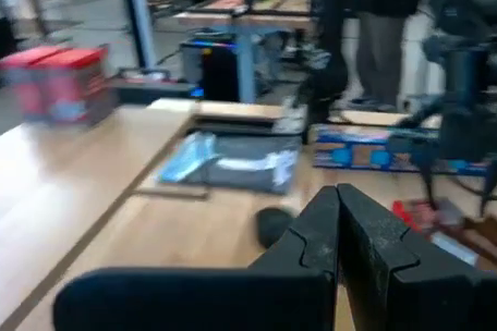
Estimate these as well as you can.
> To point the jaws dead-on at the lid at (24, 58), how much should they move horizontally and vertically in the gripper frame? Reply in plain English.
That's 32.2 cm left and 0.6 cm up.
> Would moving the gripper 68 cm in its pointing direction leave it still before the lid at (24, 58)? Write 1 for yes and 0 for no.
0
